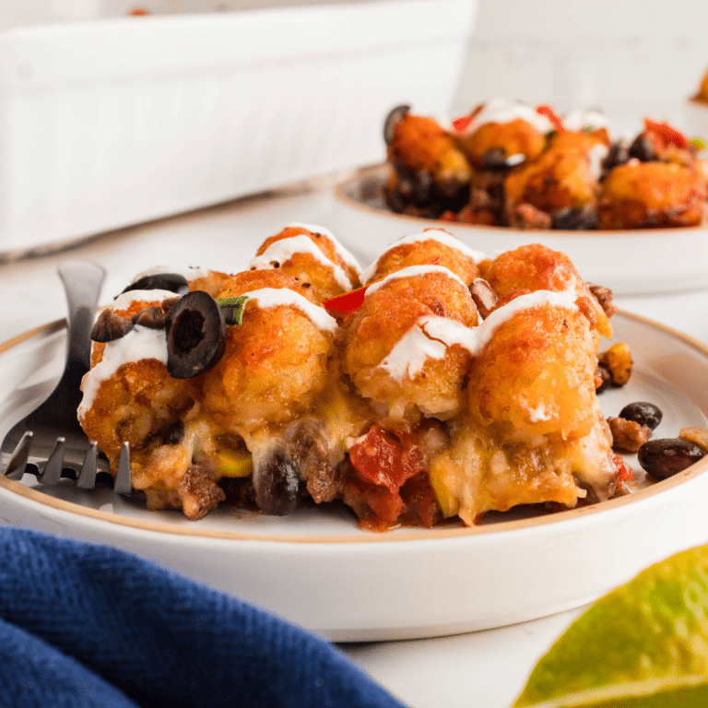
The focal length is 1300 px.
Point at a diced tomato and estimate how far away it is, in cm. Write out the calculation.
Pixel: (385, 459)
Endpoints: (350, 447), (420, 471)
Size in the image = sqrt((420 - 350)^2 + (471 - 447)^2) = 74 px
Physical size: about 1.4 cm
Distance = focal length * physical size / size in the image = 1300 * 1.4 / 74 = 24.6 cm
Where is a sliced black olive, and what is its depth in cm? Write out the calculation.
Pixel: (194, 336)
Endpoints: (186, 378), (202, 290)
Size in the image = sqrt((202 - 186)^2 + (378 - 290)^2) = 89 px
Physical size: about 1.7 cm
Distance = focal length * physical size / size in the image = 1300 * 1.7 / 89 = 24.8 cm
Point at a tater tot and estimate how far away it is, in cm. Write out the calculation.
Pixel: (408, 343)
Endpoints: (397, 418), (423, 267)
Size in the image = sqrt((423 - 397)^2 + (418 - 267)^2) = 153 px
Physical size: about 2.9 cm
Distance = focal length * physical size / size in the image = 1300 * 2.9 / 153 = 24.6 cm
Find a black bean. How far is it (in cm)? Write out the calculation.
Pixel: (276, 482)
Endpoints: (274, 449), (278, 515)
Size in the image = sqrt((278 - 274)^2 + (515 - 449)^2) = 66 px
Physical size: about 1.2 cm
Distance = focal length * physical size / size in the image = 1300 * 1.2 / 66 = 23.6 cm
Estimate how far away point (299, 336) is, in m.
0.248
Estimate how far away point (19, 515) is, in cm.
22.9
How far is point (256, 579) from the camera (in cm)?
21.8
